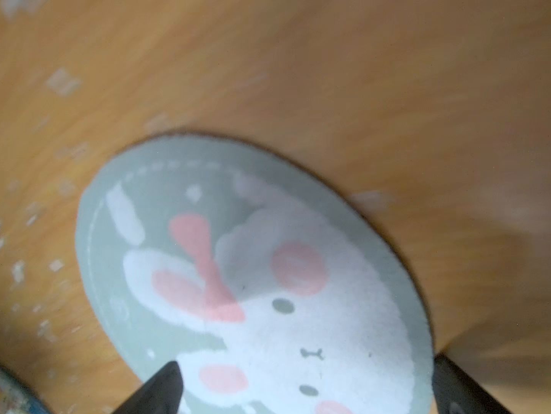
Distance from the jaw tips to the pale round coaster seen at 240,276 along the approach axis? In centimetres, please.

1.8

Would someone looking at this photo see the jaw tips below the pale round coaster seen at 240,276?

yes

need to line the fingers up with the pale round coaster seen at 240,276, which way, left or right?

left

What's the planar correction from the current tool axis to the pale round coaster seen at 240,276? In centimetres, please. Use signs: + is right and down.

(-2.3, -2.8)

